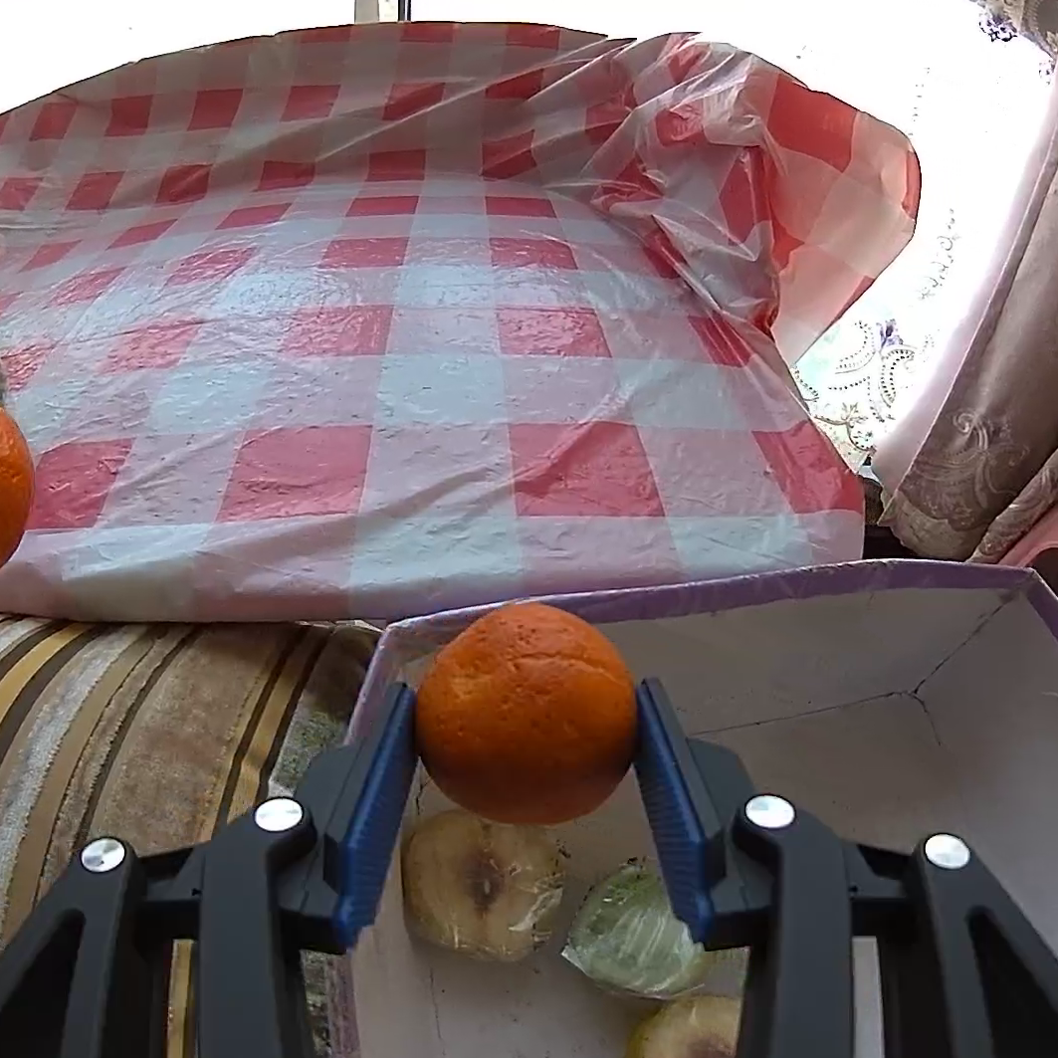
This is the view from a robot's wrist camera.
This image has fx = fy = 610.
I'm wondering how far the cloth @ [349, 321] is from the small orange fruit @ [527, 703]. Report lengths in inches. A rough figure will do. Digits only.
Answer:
11
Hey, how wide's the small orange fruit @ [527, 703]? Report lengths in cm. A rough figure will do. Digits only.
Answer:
4
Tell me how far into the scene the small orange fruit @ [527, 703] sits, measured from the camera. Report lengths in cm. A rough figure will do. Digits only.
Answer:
10
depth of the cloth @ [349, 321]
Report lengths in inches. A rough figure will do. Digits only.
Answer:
12
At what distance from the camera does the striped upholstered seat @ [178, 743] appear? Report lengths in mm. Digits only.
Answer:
153
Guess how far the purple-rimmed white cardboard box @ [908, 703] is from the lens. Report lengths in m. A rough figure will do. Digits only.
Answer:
0.30
